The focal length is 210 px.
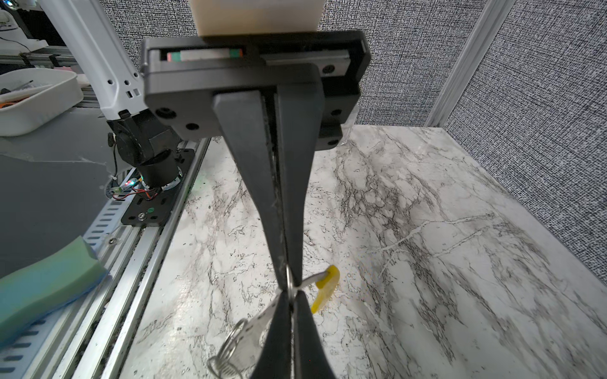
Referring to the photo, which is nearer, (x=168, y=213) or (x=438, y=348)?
(x=438, y=348)

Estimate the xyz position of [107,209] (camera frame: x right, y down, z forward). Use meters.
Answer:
(-0.329, 0.046, 0.374)

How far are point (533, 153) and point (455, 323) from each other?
1.448ft

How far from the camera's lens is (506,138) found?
0.531m

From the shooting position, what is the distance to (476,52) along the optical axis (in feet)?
1.942

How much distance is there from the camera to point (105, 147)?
488mm

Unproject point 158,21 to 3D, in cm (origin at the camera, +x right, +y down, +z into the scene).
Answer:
(-34.0, -37.7, 53.1)

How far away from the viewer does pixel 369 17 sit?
551mm

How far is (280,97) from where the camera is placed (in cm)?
8.6

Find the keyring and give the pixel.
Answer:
(326, 286)

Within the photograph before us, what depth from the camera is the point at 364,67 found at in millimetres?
105

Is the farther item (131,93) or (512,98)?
(512,98)

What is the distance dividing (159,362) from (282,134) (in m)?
0.299

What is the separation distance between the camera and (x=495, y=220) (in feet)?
1.389

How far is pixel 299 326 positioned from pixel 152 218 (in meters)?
0.380

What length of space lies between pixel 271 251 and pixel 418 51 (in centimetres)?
73.5

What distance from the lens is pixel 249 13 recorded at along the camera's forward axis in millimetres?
84

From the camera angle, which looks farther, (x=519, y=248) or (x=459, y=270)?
(x=519, y=248)
